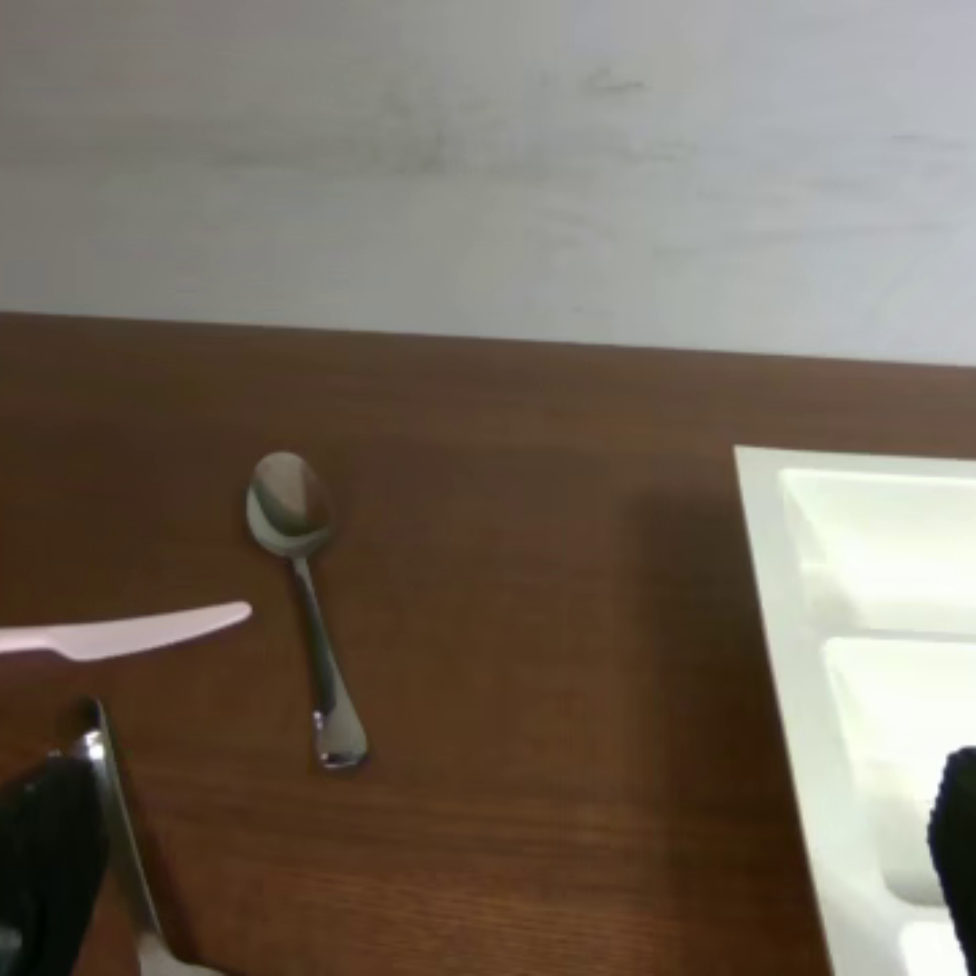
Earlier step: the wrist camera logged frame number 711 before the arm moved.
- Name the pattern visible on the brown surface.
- Wood grain.
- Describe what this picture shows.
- A metal spoon, a pale plastic knife and another shiny metal item lie on a brown wood-grain surface beside a white compartmented tray, with black gripper parts at the edges.
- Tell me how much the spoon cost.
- The photo can't show its price.
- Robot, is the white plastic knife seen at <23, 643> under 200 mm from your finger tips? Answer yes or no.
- no
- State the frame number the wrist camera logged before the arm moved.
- Frame 711.
